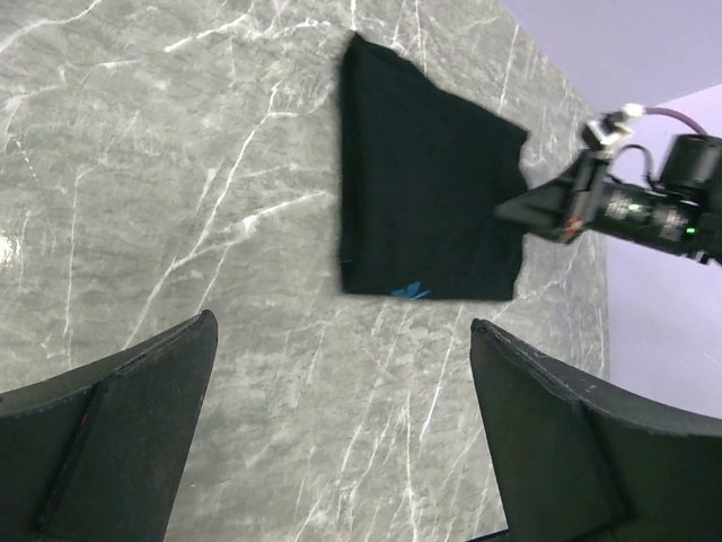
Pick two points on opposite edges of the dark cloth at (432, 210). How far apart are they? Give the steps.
True size ≈ 24.0 cm
Edges: (432, 298), (433, 85)
Apparent size = √((433 − 432)² + (298 − 85)²) = 213 px
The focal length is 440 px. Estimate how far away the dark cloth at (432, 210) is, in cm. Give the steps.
Depth = focal length × true size ÷ apparent size = 440 × 24.0 ÷ 213 = 49.6 cm
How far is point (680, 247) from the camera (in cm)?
45.3
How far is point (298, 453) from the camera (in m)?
0.34
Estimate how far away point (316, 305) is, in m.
0.36
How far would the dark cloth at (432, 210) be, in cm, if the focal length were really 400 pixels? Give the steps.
Depth = focal length × true size ÷ apparent size = 400 × 24.0 ÷ 213 = 45.1 cm
